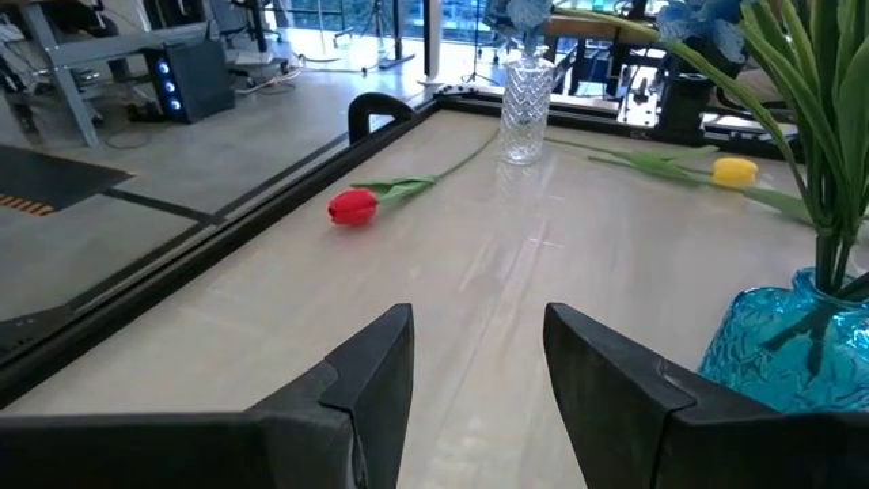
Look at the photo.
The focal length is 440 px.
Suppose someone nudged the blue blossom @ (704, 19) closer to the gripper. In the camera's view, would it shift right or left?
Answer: Left
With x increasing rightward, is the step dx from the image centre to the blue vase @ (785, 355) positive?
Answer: Yes
